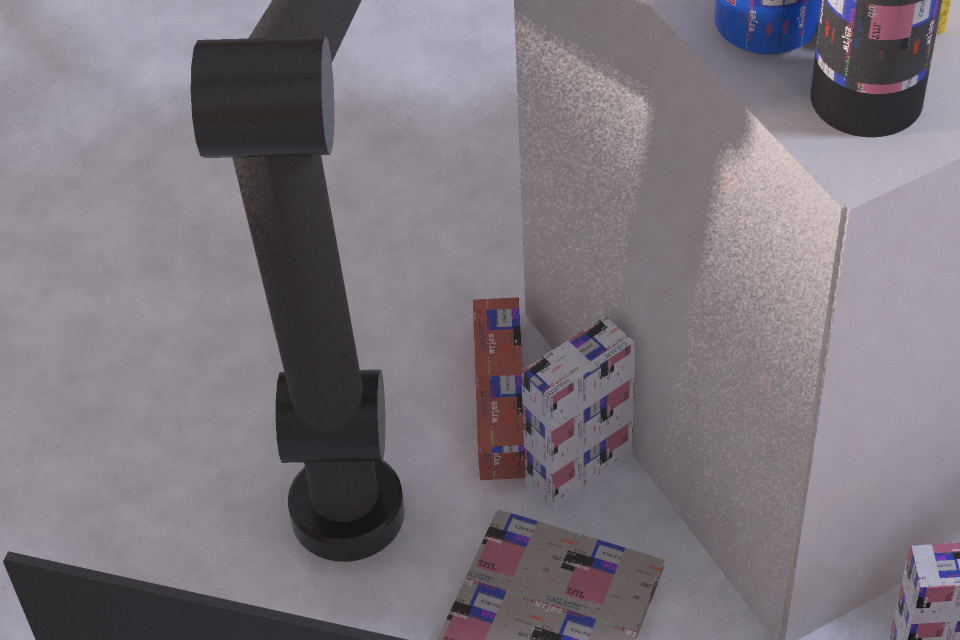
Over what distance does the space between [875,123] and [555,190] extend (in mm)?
470

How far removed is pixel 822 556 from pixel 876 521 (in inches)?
2.12

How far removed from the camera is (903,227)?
4.348 ft

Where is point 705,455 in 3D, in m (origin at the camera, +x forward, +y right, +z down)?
(1.673, 0.191, 0.115)

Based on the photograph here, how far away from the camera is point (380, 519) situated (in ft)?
5.778

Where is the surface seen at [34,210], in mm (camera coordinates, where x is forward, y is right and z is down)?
(2071, -467, -115)

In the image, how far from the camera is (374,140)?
211.6cm

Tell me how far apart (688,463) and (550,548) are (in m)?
0.150

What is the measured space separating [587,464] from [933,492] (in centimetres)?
31.6

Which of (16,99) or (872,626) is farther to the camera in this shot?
(16,99)

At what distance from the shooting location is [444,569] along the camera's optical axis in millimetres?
1766

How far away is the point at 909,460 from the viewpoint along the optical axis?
157.5cm

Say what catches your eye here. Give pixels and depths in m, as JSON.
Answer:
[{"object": "box", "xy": [578, 412], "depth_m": 1.715}]

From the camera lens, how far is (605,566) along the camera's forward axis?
1.748m

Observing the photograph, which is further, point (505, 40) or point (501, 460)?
point (505, 40)

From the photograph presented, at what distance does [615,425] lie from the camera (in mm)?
1774

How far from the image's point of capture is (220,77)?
1.289 metres

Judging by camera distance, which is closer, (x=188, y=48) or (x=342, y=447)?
(x=342, y=447)
